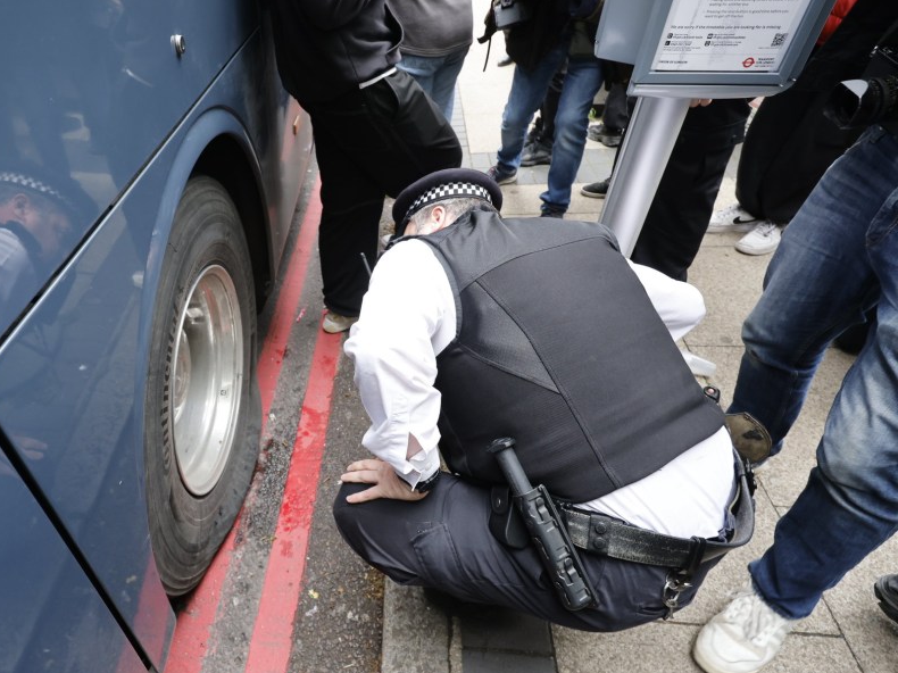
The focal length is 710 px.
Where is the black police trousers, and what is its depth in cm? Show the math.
Location: (487, 563)
Endpoints: (333, 512), (688, 604)
Size in the image = √((688 - 333)² + (604 - 512)²) = 367 px
True size ≈ 65.8 cm
Distance from the camera = focal length × true size / size in the image = 710 × 65.8 / 367 = 127.3 cm
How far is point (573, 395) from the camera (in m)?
1.123
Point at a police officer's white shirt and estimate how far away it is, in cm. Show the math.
Location: (416, 400)
Endpoints: (355, 325), (730, 482)
Size in the image = √((730 - 355)² + (482 - 325)²) = 407 px
True size ≈ 66.7 cm
Distance from the camera = focal length × true size / size in the image = 710 × 66.7 / 407 = 116.4 cm
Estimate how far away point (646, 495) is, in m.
1.161
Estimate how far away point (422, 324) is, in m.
1.119
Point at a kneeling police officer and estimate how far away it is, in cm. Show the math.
Location: (541, 408)
Endpoints: (401, 193), (650, 620)
Size in the image = √((650 - 401)² + (620 - 193)²) = 494 px
True size ≈ 81.2 cm
Distance from the camera = focal length × true size / size in the image = 710 × 81.2 / 494 = 116.7 cm
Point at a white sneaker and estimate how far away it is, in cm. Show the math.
Location: (741, 638)
Endpoints: (701, 667), (775, 612)
Size in the image = √((775 - 701)² + (667 - 612)²) = 92 px
True size ≈ 17.4 cm
Distance from the camera = focal length × true size / size in the image = 710 × 17.4 / 92 = 134.3 cm
